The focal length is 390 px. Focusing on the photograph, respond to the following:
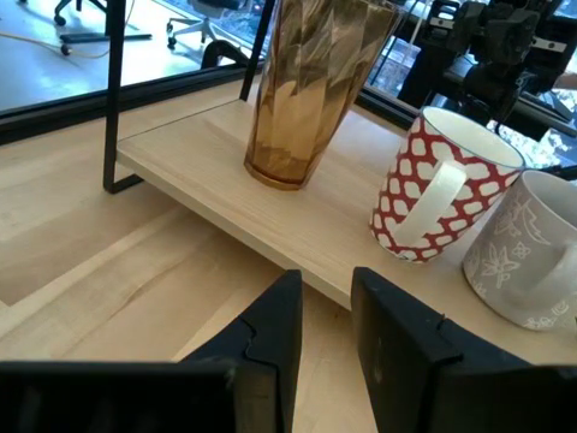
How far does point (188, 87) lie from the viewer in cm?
52.2

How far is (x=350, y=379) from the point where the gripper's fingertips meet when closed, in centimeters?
18.9

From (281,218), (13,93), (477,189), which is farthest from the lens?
(13,93)

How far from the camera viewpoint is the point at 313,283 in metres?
0.280

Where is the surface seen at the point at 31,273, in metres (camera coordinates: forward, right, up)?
(0.249, -0.167, -0.037)

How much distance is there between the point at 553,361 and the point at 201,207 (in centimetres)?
29.3

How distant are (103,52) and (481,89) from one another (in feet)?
7.822

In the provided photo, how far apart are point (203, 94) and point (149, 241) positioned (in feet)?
0.969

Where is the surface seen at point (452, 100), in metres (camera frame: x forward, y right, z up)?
(0.937, 0.393, 0.278)

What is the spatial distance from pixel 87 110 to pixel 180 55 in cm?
230.8

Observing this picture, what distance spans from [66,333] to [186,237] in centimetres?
11.8

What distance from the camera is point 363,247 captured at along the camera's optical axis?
322mm

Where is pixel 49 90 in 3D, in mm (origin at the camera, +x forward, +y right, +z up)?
(1858, -1153, 606)

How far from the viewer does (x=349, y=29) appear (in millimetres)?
267

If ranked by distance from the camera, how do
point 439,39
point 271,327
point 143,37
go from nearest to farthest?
point 271,327, point 439,39, point 143,37

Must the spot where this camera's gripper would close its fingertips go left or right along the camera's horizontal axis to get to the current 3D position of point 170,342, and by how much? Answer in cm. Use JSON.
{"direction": "left", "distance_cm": 8.4}

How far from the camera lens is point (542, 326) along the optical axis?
1.022 ft

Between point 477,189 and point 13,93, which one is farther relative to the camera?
point 13,93

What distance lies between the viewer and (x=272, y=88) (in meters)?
0.305

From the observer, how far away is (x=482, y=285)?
32.5cm

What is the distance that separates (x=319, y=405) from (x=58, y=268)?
0.639 ft

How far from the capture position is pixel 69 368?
34 mm

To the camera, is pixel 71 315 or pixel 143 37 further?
pixel 143 37

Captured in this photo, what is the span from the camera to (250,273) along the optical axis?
0.315m

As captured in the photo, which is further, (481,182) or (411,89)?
(411,89)

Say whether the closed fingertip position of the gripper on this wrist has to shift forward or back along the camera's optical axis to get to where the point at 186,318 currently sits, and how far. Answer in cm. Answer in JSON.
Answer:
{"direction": "forward", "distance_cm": 15.4}

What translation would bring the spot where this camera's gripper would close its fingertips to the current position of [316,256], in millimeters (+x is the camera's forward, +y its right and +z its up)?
(182, 12, -10)
